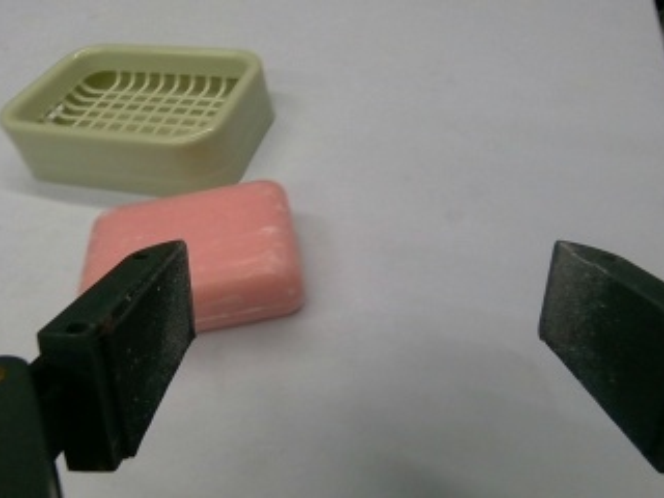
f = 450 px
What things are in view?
A soap dish, a bar of soap, gripper fingers and a pale surface.
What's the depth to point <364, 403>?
5.9 inches from the camera.
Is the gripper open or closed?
The gripper is open.
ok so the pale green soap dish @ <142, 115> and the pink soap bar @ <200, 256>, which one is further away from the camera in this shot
The more distant is the pale green soap dish.
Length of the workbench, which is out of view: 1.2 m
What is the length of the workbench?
The workbench is 1.2 m long.
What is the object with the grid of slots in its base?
It is a soap dish.
